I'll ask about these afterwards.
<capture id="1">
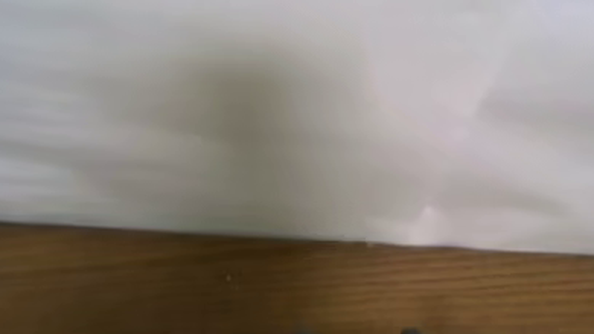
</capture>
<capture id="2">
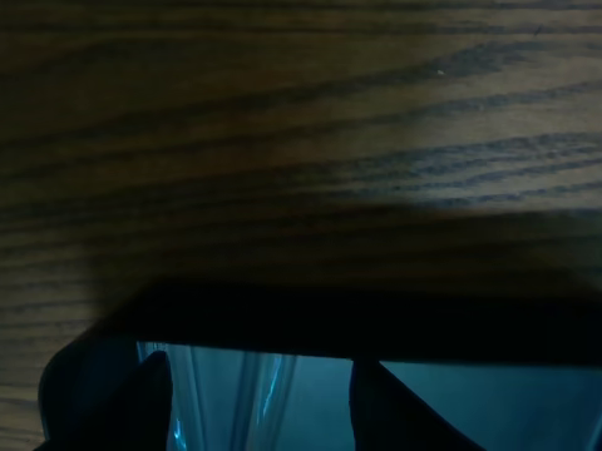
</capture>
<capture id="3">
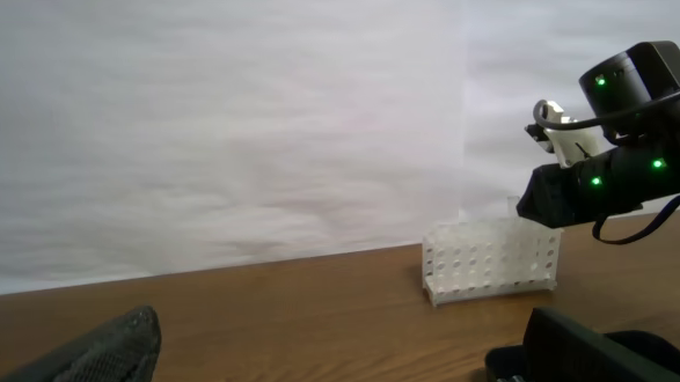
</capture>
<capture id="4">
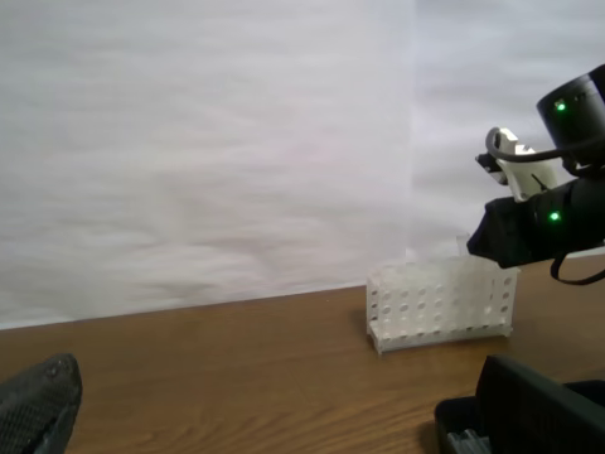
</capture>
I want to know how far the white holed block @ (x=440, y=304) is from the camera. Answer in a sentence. In this image, the depth of the white holed block @ (x=440, y=304) is roughly 52.0 cm.
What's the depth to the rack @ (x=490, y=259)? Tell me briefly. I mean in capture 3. The rack @ (x=490, y=259) lies at roughly 50.8 cm from the camera.
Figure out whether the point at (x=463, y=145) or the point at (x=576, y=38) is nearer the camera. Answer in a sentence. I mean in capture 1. Of the point at (x=463, y=145) and the point at (x=576, y=38), the one nearer the lens is the point at (x=576, y=38).
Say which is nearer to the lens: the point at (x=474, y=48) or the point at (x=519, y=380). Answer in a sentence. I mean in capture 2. Of the point at (x=519, y=380) and the point at (x=474, y=48), the one nearer the lens is the point at (x=474, y=48).
